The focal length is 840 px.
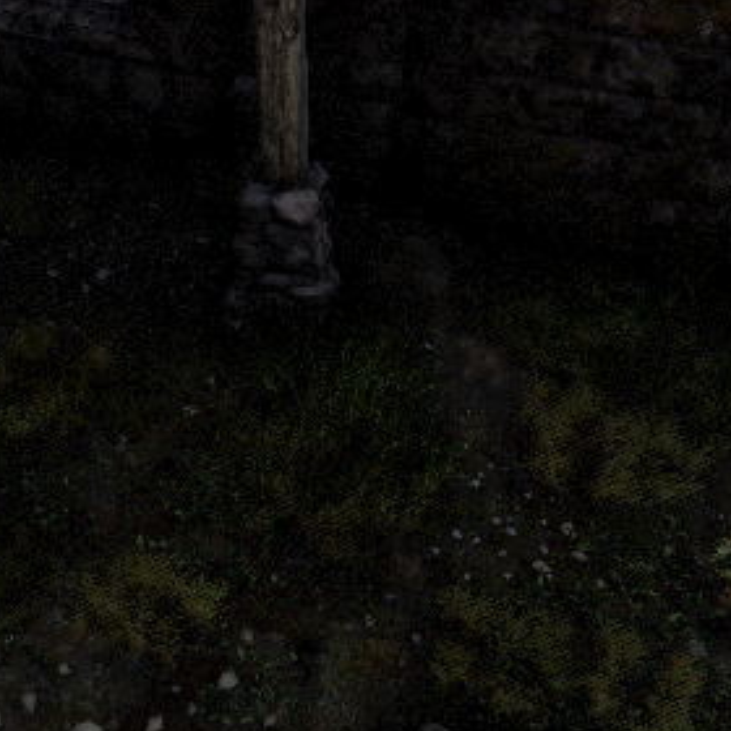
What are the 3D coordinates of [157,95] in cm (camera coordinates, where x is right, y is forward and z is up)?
(-187, 756, 245)

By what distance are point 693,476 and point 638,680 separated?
1723 millimetres

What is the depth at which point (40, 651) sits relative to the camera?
4.32 m

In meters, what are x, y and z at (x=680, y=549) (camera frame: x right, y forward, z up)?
(2.24, 5.92, -1.30)

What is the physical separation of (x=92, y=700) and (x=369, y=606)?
5.43ft

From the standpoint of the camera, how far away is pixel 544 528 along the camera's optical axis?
567 cm

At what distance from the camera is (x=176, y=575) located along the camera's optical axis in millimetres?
5163

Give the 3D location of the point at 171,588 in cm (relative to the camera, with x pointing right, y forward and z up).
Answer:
(-114, 499, -131)

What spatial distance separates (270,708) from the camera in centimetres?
469

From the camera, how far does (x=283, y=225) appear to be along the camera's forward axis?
586 centimetres

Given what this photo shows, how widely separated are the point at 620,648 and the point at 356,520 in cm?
180

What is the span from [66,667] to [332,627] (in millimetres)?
1542

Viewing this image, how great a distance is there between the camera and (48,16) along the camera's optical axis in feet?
23.7

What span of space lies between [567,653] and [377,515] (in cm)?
146

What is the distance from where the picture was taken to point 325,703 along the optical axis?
4768mm

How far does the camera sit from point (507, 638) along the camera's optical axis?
5199 millimetres

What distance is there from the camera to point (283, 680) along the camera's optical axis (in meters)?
4.82
